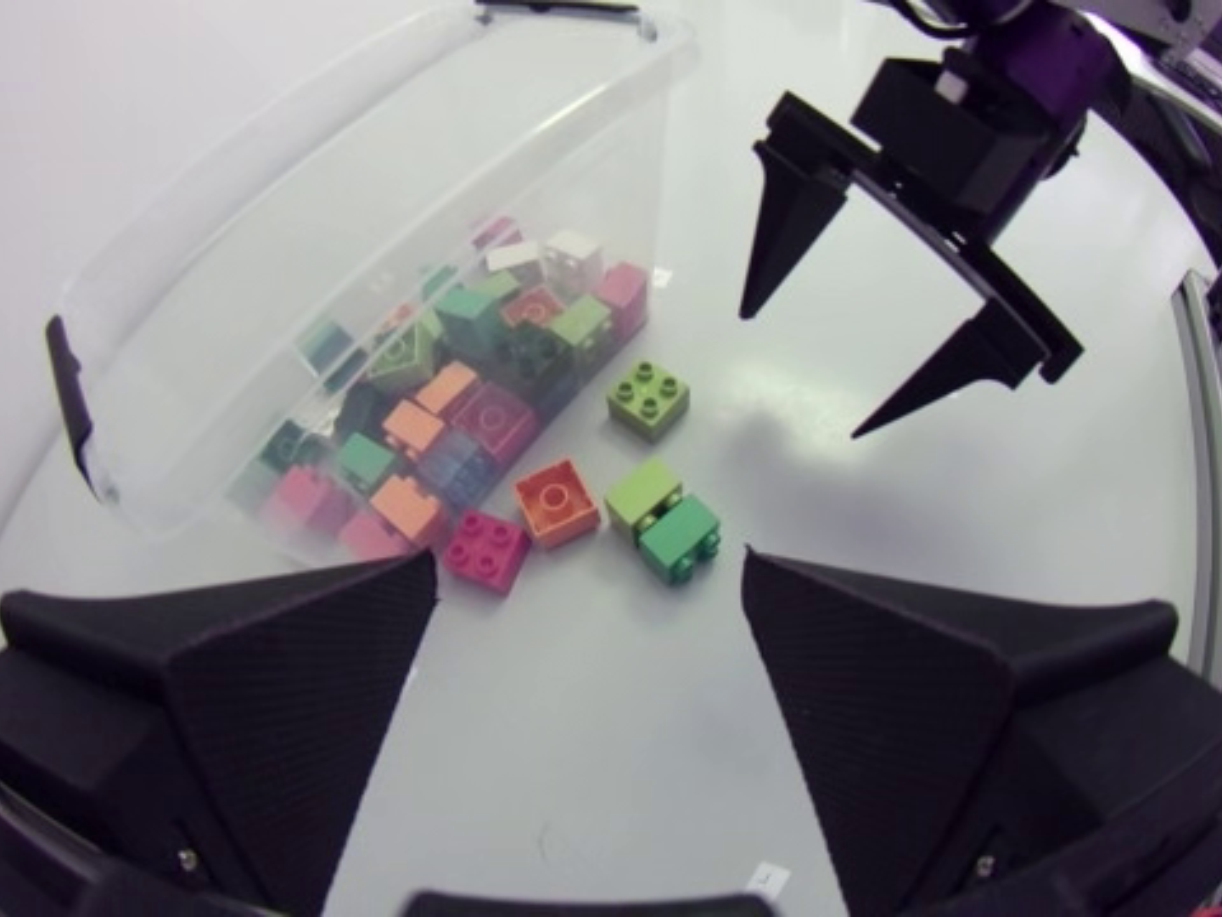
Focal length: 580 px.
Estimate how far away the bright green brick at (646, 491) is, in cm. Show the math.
Actual span ≈ 3.5 cm
Edges: (613, 523), (669, 471)
Span in pixels = sqrt((669 - 613)^2 + (523 - 471)^2) = 76 px
Distance = focal length * actual span / span in pixels = 580 * 3.5 / 76 = 26.7 cm
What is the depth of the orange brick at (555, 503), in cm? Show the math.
Actual span ≈ 3.7 cm
Edges: (541, 469), (571, 539)
Span in pixels = sqrt((571 - 541)^2 + (539 - 469)^2) = 76 px
Distance = focal length * actual span / span in pixels = 580 * 3.7 / 76 = 28.2 cm
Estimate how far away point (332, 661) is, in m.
0.07
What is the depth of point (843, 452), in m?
0.28
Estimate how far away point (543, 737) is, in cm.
23.0
